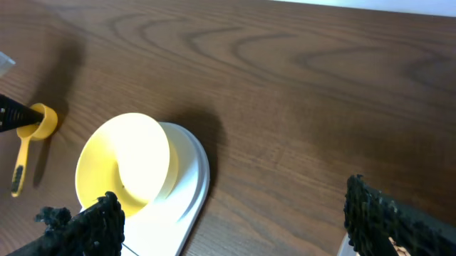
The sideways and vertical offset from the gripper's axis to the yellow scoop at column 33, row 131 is 33.4 centimetres left and 10.1 centimetres down.
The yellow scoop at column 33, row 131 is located 44.9 centimetres from the end effector's fingertips.
